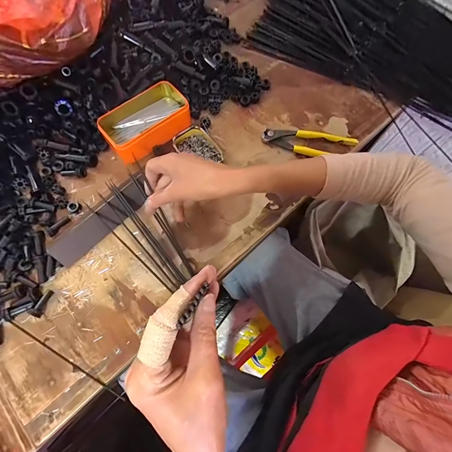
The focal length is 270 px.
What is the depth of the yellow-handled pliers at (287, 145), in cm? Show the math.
Opposite edges: (261, 134), (356, 144)
Physical span parallel to the image plane ~ 16.5 cm
Apparent span = sqrt((356 - 261)**2 + (144 - 134)**2) = 96 px
Distance = focal length * physical span / apparent span = 270 * 16.5 / 96 = 46.4 cm
